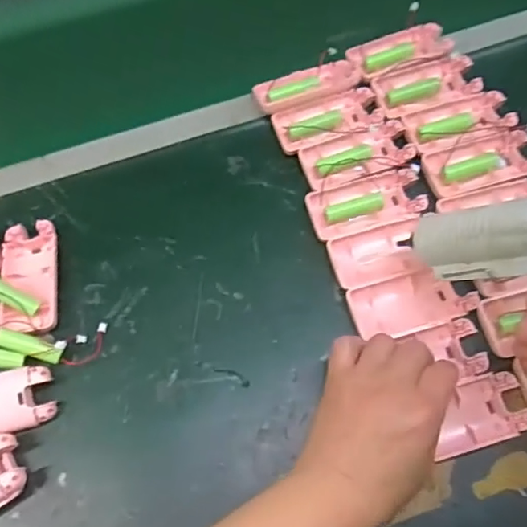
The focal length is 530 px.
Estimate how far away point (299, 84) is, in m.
0.490
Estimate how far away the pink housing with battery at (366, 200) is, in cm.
44.7
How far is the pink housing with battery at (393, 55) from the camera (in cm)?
51.2
